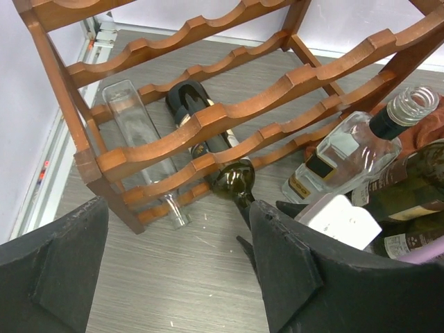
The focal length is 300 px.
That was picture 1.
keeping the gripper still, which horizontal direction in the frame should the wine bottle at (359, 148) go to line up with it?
left
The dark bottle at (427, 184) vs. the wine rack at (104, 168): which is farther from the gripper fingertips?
the dark bottle
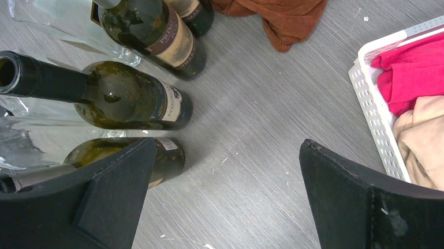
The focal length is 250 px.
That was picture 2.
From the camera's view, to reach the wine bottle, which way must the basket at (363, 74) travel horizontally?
left
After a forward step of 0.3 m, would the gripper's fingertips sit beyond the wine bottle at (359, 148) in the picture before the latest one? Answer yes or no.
yes
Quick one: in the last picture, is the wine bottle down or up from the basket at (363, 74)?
up
